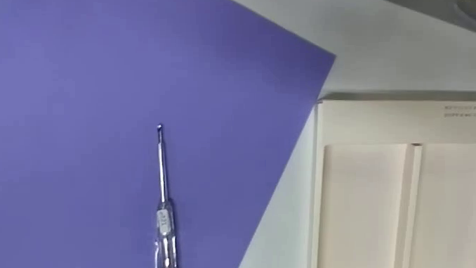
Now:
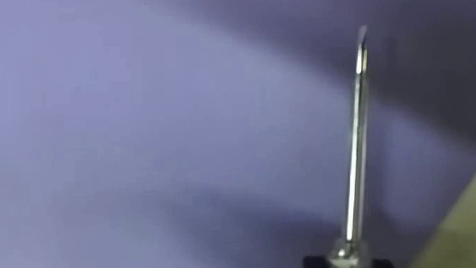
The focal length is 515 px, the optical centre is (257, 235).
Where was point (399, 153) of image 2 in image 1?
[237, 195]
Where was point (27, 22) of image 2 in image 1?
[71, 170]
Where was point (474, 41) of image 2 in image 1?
[259, 144]
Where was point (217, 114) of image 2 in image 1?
[156, 193]
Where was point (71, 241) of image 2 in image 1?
[103, 254]
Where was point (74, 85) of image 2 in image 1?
[94, 191]
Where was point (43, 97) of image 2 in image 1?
[82, 198]
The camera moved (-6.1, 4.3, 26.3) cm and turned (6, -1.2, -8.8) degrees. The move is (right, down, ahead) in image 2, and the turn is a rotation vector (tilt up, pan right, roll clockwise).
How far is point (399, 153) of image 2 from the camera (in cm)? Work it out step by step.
Same point in image 1: (237, 195)
Lens distortion: small
Without the rotation = (237, 195) rotated by (-6, 1.2, 8.8) degrees = (250, 247)
Shift in x = 250 - 399 = -149 px
Pixels from centre = 250 - 257 = -7 px
Depth = (focal length * move right - pixels from centre * move ahead) / shift = (515 * (-6.1) - (-7) * 26.3) / (-149) = (-3141.5 - (-184.1)) / (-149) = -2957.4 / (-149) = 19.8 cm
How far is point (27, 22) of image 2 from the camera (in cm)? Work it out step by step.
Same point in image 1: (71, 170)
Lens distortion: small
Without the rotation = (71, 170) rotated by (-6, 1.2, 8.8) degrees = (93, 198)
Shift in y = 198 - 22 = 176 px
Pixels from centre = 198 - 235 = -37 px
Depth = (focal length * move down - pixels from centre * move ahead) / shift = (515 * 4.3 - (-37) * 26.3) / 176 = (2214.5 - (-973.1)) / 176 = 3187.6 / 176 = 18.1 cm
